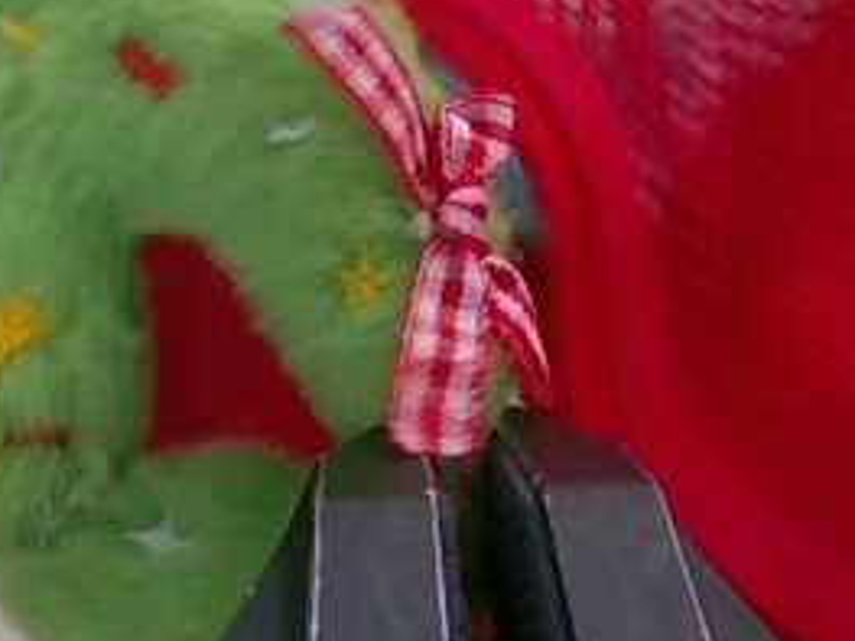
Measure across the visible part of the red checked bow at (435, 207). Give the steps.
Actual size ≈ 2.9 cm
Endpoints: (395, 49), (487, 412)
Apparent size = √((487 - 395)² + (412 - 49)²) = 374 px
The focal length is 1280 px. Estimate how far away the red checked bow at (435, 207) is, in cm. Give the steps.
Depth = focal length × actual size / apparent size = 1280 × 2.9 / 374 = 9.9 cm
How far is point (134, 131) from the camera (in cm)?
10.5
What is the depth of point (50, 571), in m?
0.11
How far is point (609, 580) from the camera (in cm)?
7.0
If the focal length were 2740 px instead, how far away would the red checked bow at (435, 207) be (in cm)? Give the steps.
Depth = focal length × actual size / apparent size = 2740 × 2.9 / 374 = 21.2 cm
